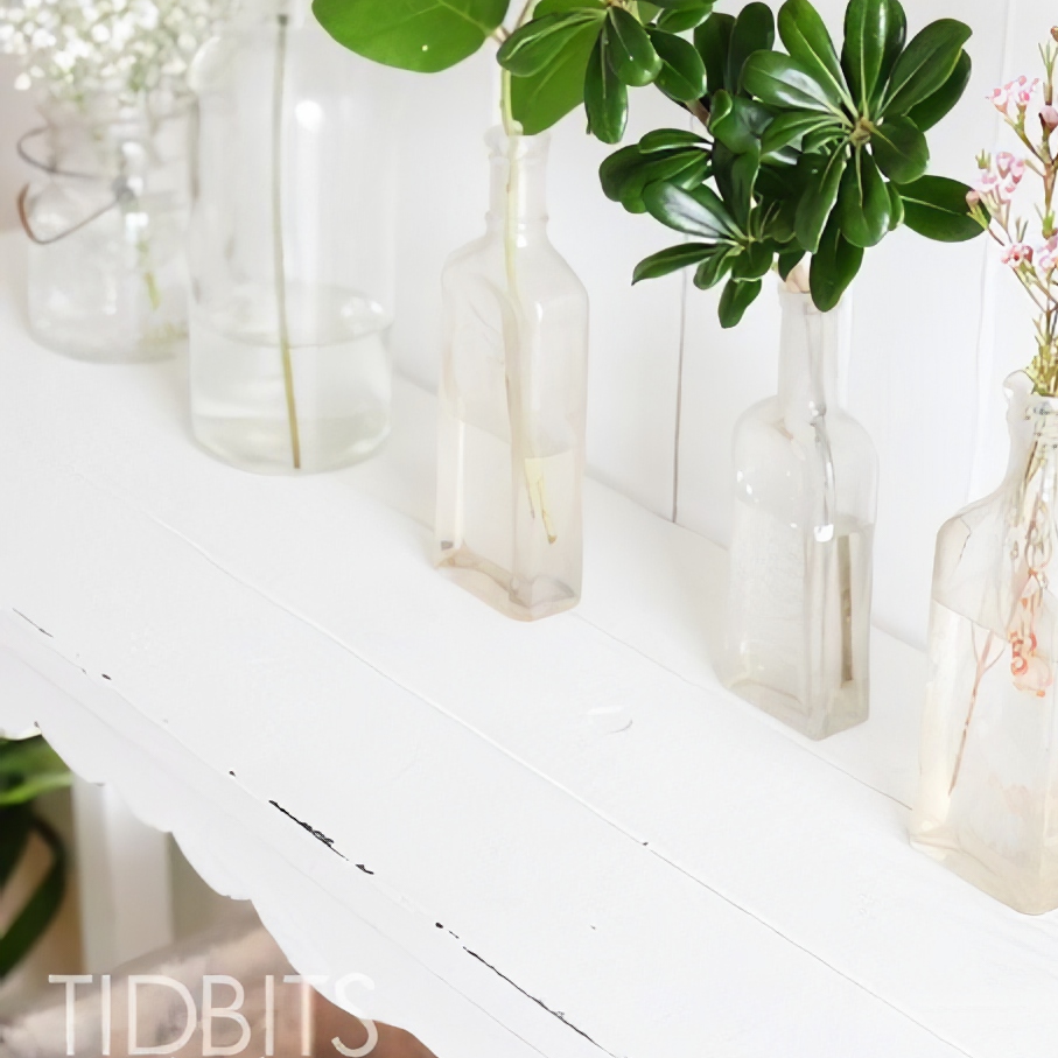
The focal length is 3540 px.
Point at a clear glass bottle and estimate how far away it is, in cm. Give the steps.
Position in the image: (1021, 672)
Endpoints: (1009, 901), (1028, 380)
Size in pixels = √((1028 - 1009)² + (901 - 380)²) = 521 px
True size ≈ 16.4 cm
Distance from the camera = focal length × true size / size in pixels = 3540 × 16.4 / 521 = 111.4 cm
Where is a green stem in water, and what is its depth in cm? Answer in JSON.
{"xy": [277, 170], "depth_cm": 138.0}
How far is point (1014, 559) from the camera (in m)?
1.111
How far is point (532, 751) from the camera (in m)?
1.188
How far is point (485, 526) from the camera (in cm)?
129.3
